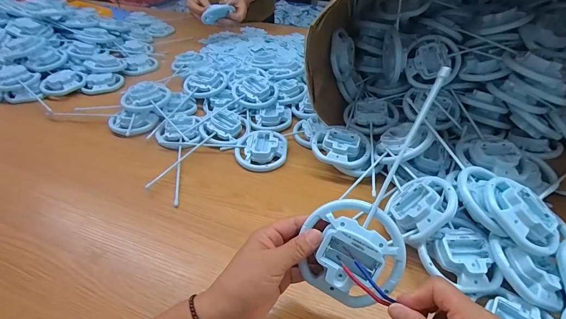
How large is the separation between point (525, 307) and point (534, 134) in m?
0.333

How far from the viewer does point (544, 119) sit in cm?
53.9

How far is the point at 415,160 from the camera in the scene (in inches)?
20.09

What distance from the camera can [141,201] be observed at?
20.09 inches

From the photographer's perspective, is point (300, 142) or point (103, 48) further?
point (103, 48)

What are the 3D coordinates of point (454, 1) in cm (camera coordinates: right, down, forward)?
(35.2, -32.3, 62.5)

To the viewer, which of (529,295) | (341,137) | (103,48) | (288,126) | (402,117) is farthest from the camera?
(103,48)

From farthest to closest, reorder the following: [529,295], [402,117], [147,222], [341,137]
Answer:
[402,117], [341,137], [147,222], [529,295]

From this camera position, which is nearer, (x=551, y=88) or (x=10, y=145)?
(x=551, y=88)

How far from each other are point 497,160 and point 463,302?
12.32 inches

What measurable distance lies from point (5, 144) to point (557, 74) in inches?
51.74

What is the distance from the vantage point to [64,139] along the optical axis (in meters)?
0.783

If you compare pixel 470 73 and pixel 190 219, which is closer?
pixel 190 219

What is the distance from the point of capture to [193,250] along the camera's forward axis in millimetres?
450

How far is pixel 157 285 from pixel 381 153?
0.398 m

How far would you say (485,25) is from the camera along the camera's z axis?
1.798 ft

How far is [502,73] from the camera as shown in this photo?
0.546m

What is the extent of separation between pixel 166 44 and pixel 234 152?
0.743m

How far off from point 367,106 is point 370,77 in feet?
0.470

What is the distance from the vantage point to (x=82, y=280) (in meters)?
0.426

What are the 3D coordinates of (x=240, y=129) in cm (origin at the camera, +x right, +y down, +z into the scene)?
(-9.1, -6.5, 65.4)

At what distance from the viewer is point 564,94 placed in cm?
49.8

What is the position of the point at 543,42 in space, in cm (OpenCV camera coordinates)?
(45.0, -20.2, 52.5)
